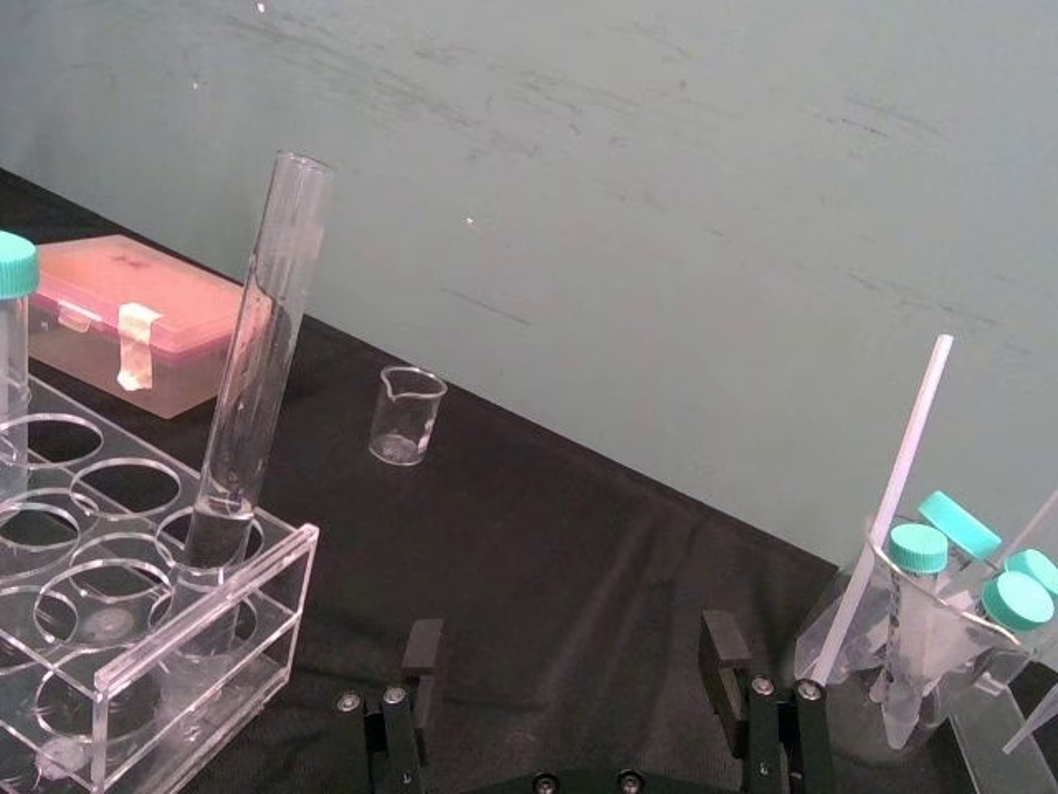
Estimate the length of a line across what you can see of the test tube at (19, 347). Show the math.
Actual size ≈ 9.1 cm
Edges: (19, 237), (19, 493)
Apparent size = 493 - 237 = 256 px
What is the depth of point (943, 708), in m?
0.296
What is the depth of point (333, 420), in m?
0.415
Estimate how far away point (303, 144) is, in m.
0.796
